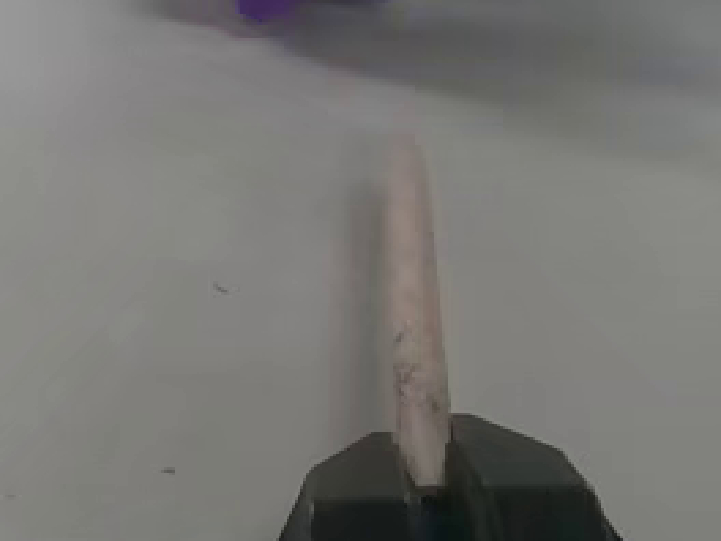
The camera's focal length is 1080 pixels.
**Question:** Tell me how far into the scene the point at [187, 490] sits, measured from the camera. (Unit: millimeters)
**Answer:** about 105 millimeters

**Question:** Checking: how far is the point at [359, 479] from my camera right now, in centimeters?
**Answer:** about 7.9 centimeters

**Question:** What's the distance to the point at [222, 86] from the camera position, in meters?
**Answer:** about 0.142 meters

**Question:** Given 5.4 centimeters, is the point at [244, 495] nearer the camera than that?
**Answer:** nope

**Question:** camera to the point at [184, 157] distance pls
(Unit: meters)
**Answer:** about 0.133 meters

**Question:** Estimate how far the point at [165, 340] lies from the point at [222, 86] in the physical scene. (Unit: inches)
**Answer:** about 1.6 inches

